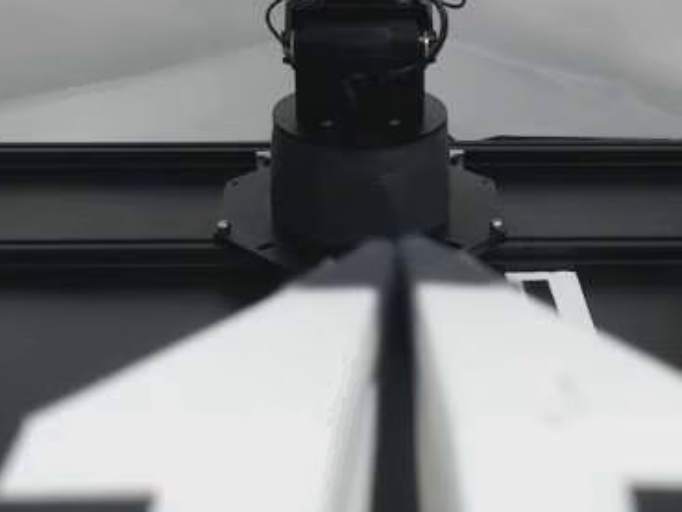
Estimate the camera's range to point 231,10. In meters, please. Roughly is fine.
0.91 meters

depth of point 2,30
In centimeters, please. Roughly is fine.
89 centimeters

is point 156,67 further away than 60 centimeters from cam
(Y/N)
Y

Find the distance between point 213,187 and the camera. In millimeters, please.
855 millimeters

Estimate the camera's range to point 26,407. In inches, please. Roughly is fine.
25 inches

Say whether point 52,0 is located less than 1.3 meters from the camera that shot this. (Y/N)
Y

